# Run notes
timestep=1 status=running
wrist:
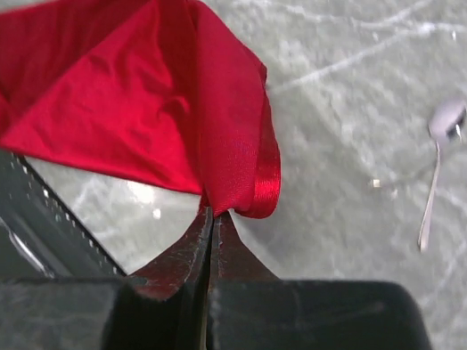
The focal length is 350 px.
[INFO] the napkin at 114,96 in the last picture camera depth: 38.5 centimeters
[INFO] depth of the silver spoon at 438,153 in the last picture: 38.2 centimeters
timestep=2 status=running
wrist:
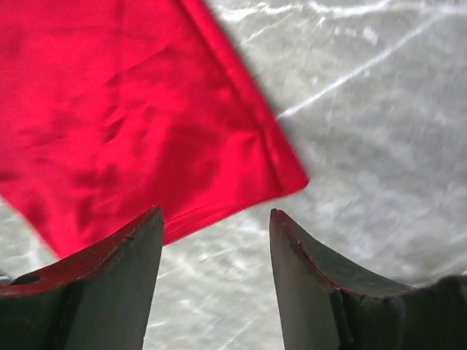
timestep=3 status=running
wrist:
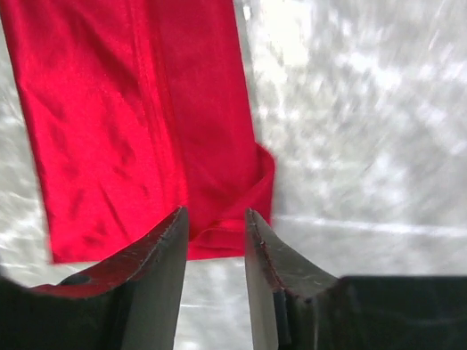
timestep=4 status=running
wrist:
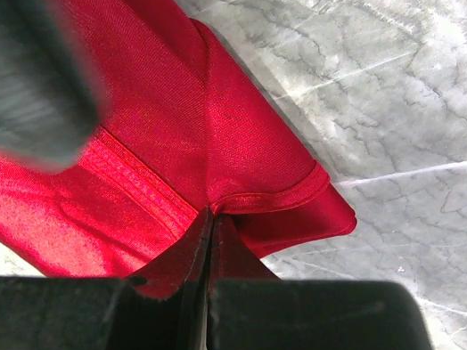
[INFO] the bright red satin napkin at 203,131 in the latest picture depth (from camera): 12.2 centimeters
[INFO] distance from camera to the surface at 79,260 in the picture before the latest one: 27.3 centimeters
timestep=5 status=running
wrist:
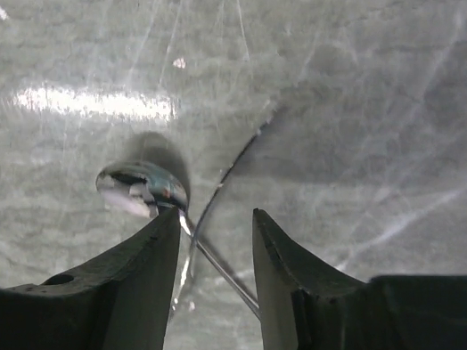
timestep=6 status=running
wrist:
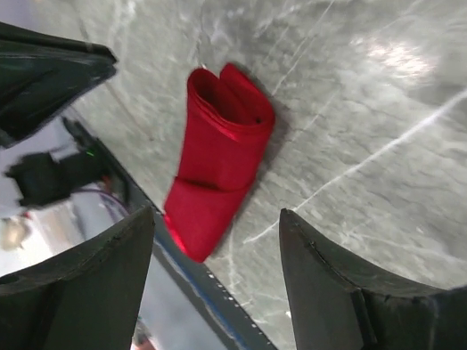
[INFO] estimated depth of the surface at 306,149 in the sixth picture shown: 24.3 centimeters
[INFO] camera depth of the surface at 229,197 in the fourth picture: 13.0 centimeters
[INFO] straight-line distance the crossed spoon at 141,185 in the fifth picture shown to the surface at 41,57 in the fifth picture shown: 7.1 centimeters
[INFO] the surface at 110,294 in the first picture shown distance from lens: 3.3 centimeters
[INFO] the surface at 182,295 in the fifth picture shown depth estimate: 22.1 centimeters
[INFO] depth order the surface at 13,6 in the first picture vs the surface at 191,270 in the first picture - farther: The surface at 13,6 in the first picture
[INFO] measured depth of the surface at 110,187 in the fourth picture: 15.1 centimeters
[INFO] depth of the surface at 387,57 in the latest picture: 17.7 centimeters
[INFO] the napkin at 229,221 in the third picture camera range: 24.5 centimeters
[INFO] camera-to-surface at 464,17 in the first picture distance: 38.5 centimeters
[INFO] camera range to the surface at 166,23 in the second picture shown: 19.2 centimeters
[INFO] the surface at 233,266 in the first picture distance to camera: 8.6 centimeters
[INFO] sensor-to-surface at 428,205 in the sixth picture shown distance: 19.0 centimeters
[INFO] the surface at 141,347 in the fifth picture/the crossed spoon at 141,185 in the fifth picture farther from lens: The crossed spoon at 141,185 in the fifth picture
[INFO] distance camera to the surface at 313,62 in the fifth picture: 13.9 centimeters
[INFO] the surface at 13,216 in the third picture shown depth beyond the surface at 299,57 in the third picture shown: 4.2 centimeters
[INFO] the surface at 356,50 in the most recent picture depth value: 18.8 centimeters
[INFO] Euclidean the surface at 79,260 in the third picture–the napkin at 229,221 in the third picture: 12.7 centimeters
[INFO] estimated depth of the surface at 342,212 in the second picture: 22.8 centimeters
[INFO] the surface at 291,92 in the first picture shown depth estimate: 39.3 centimeters
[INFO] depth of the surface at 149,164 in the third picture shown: 25.4 centimeters
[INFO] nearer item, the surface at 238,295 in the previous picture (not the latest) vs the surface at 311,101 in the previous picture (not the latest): The surface at 311,101 in the previous picture (not the latest)
